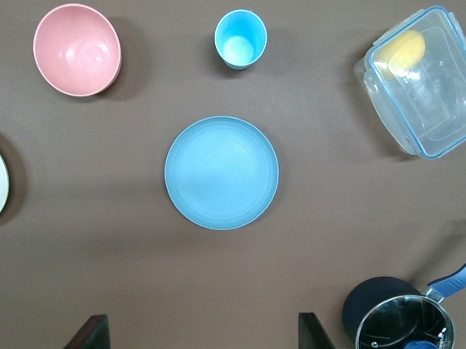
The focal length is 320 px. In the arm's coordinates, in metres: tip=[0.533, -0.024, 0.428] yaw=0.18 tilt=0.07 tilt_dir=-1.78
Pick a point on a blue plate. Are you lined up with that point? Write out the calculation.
Blue plate: pixel (221, 164)
Spot straight below the gripper: (224, 191)
Error right in the picture ≈ -0.004 m
Error up in the picture ≈ 0.049 m
Picture right, in the arm's axes = (cos(yaw), sin(yaw)) = (cos(0.18), sin(0.18)) = (0.984, 0.179)
Picture up, in the arm's axes = (-sin(yaw), cos(yaw)) = (-0.179, 0.984)
Move = error right * picture right + error up * picture up = -0.004 * (0.984, 0.179) + 0.049 * (-0.179, 0.984) = (-0.013, 0.048) m
New position = tip + move = (0.533, -0.024) + (-0.013, 0.048) = (0.520, 0.024) m
Length of the move = sqrt((-0.013)^2 + 0.048^2) = 0.050 m
Lined up (within 0.02 m)? 0.050 >= 0.02, so no
